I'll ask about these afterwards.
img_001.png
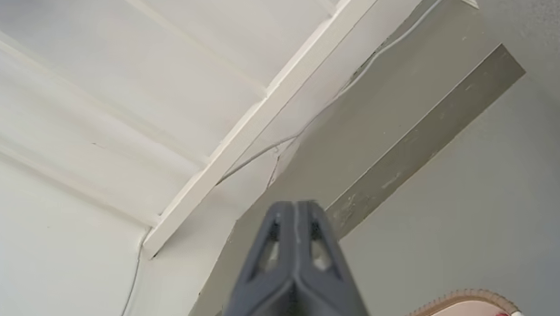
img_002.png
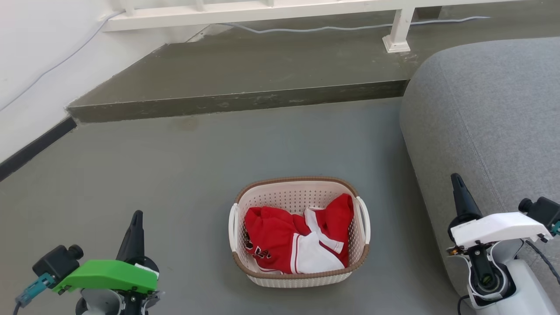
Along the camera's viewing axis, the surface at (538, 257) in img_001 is 0.526 m out.
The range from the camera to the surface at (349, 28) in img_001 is 0.781 m.
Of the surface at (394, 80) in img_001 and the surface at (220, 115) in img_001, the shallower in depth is the surface at (394, 80) in img_001.
